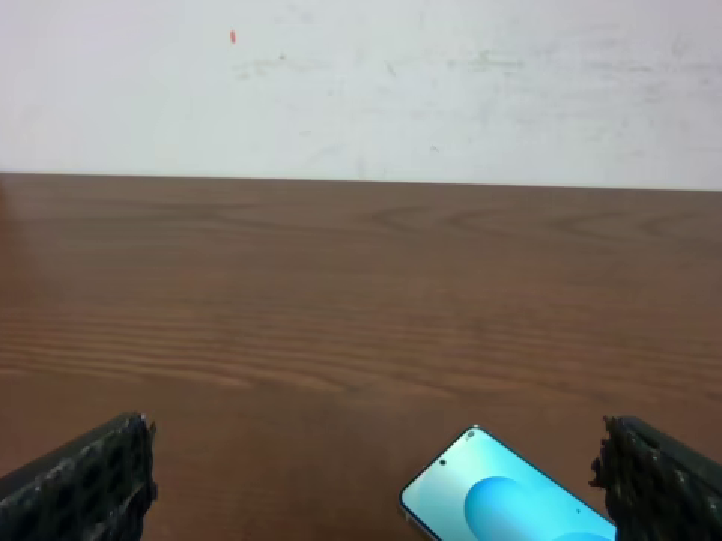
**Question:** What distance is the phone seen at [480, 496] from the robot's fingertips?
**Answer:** It measures 184 millimetres.

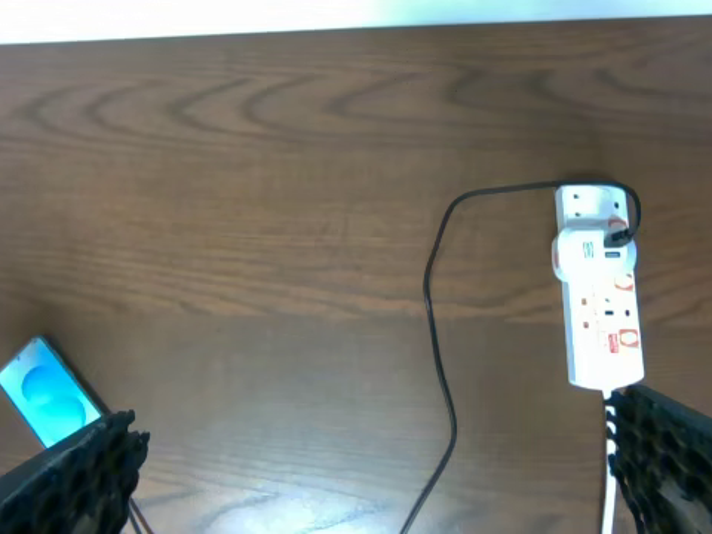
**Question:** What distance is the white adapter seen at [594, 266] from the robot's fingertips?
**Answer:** It measures 407 millimetres.

